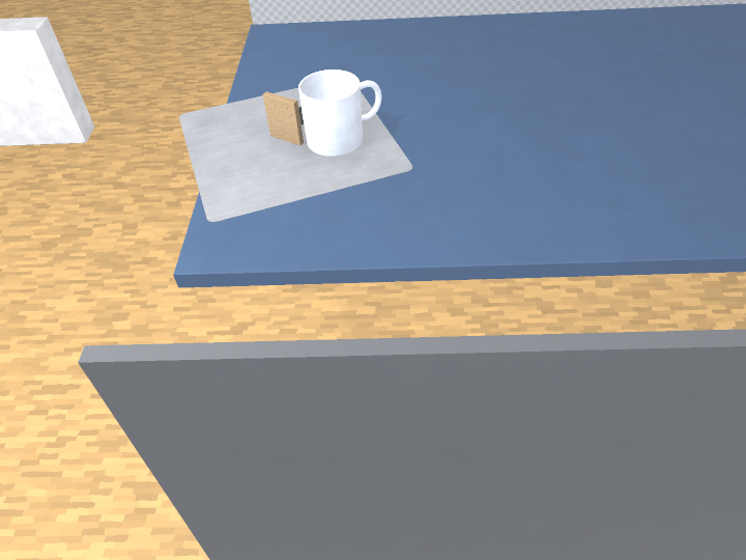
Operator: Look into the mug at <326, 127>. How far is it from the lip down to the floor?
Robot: 9.5 centimeters.
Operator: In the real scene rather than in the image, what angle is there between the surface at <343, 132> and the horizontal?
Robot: 89 degrees.
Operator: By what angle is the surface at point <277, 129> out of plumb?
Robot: 0 degrees.
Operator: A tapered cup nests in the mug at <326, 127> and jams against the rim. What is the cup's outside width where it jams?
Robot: 8.9 centimeters.
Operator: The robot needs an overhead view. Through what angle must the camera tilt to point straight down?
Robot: 43 degrees.
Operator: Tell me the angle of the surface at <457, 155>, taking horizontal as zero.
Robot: 0 degrees.
